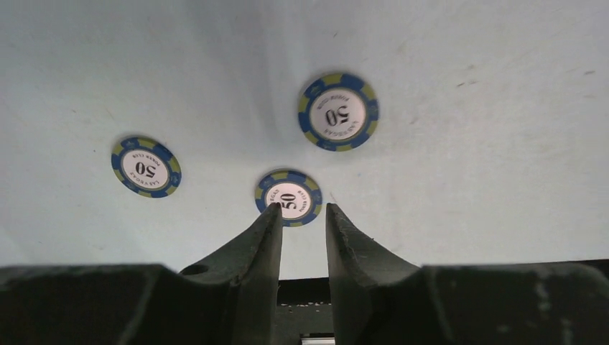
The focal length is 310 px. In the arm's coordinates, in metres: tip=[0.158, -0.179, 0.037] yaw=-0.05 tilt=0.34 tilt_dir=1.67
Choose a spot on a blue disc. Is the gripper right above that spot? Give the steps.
Blue disc: pixel (286, 187)
Where the gripper would land: (306, 178)
Offset right in the image ≈ -0.012 m
Offset up in the image ≈ -0.007 m
Image right, in the arm's axes = (cos(yaw), sin(yaw)) = (cos(-0.05), sin(-0.05)) = (0.999, -0.050)
Image up, in the arm's axes = (-sin(yaw), cos(yaw)) = (0.050, 0.999)
Move = offset right * image right + offset up * image up = -0.012 * (0.999, -0.050) + (-0.007) * (0.050, 0.999) = (-0.012, -0.006) m
New position = tip + move = (0.158, -0.179) + (-0.012, -0.006) = (0.146, -0.185) m
Distance to move = sqrt((-0.012)^2 + (-0.006)^2) = 0.013 m
Lined up (within 0.02 m)? 0.013 < 0.02, so yes
